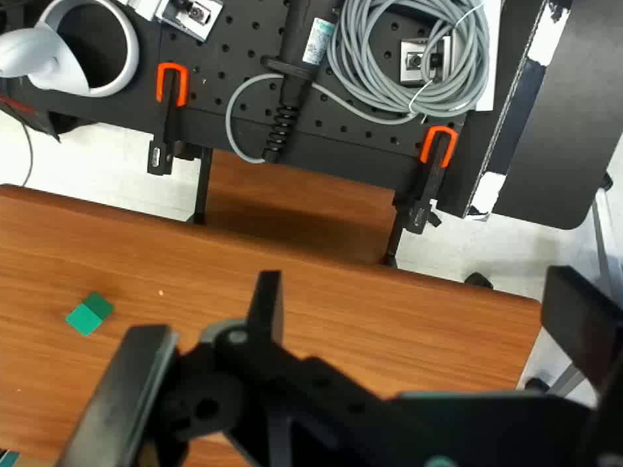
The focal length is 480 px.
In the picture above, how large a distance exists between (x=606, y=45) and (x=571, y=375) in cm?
101.1

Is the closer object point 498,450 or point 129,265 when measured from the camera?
point 498,450

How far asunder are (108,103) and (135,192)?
0.85m

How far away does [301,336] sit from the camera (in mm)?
536

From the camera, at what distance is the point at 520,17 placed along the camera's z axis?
41.7 centimetres

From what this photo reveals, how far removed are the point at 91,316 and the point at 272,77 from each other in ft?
1.01

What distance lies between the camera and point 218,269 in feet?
1.69

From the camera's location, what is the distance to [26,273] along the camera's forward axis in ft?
1.76

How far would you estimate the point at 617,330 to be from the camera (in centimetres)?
12.1

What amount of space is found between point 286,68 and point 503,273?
1029 millimetres

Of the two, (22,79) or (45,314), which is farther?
(45,314)

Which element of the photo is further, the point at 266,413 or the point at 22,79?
the point at 22,79

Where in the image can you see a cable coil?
(360, 75)

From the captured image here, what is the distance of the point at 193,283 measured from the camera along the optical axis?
20.62 inches

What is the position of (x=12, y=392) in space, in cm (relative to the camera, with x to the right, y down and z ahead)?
(-35.7, 19.0, 59.6)

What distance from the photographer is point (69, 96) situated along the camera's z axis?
49.2 centimetres

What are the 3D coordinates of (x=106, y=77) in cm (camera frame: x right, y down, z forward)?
(-19.9, -15.3, 48.1)

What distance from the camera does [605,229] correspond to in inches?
42.55
